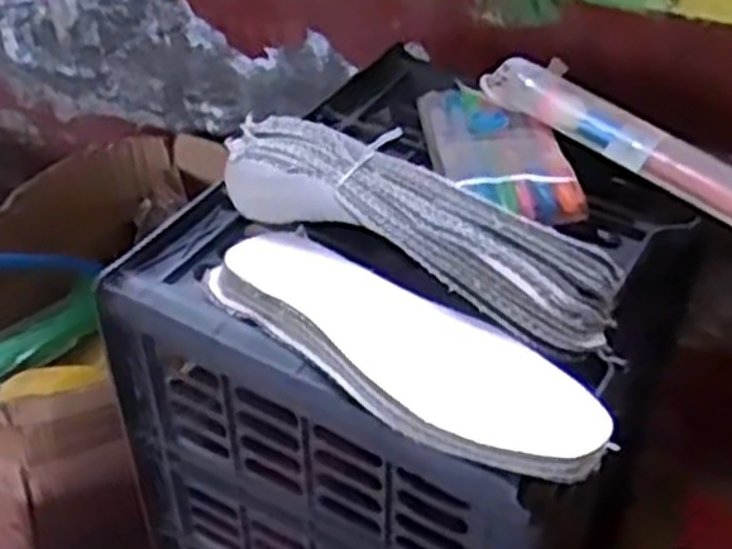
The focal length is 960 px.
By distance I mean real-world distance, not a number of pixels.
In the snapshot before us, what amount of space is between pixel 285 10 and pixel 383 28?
10.5 centimetres

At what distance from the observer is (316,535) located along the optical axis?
60.0 cm

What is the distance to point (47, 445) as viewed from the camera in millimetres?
772

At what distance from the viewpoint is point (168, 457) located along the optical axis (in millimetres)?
634

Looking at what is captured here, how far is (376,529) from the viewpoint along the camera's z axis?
559mm

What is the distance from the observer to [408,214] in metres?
0.52

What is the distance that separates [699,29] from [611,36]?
7.1 centimetres

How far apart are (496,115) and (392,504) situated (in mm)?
279

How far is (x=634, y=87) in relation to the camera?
2.617ft

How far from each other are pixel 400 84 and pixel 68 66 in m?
0.50

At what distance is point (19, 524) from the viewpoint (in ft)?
2.72

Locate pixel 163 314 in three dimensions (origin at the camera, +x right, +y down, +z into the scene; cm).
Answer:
(-11.2, 2.2, 53.8)

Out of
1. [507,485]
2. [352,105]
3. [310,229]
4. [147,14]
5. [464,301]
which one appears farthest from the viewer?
[147,14]

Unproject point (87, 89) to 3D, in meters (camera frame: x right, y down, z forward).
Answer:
(-0.311, -0.207, 1.087)

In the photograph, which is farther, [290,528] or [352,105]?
[352,105]

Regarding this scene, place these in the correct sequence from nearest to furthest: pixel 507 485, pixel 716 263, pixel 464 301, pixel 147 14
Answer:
pixel 507 485 < pixel 464 301 < pixel 716 263 < pixel 147 14

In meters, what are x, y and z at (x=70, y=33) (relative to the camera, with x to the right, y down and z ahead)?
(-0.320, -0.261, 1.055)

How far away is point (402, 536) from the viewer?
1.801 feet

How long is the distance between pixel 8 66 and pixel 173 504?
66.5 centimetres

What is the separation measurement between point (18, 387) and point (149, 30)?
0.39 metres

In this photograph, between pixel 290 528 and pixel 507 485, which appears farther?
pixel 290 528

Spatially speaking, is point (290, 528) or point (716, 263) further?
point (716, 263)

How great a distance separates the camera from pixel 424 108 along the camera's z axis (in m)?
0.69
